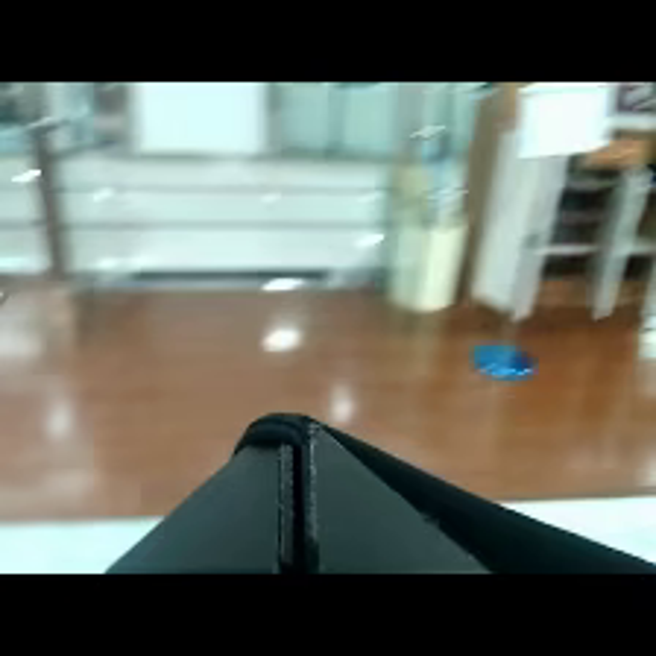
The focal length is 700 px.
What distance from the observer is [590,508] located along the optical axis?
102.8cm

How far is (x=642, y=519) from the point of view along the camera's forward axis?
1.014 metres

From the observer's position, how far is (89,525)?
0.948 m

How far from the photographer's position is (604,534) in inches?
38.64

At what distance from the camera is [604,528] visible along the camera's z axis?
99.1 cm

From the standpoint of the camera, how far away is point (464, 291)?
173.2 centimetres

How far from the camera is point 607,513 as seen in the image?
101.8 centimetres

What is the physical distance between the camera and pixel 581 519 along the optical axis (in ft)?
3.299

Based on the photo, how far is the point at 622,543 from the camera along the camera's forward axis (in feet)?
3.177
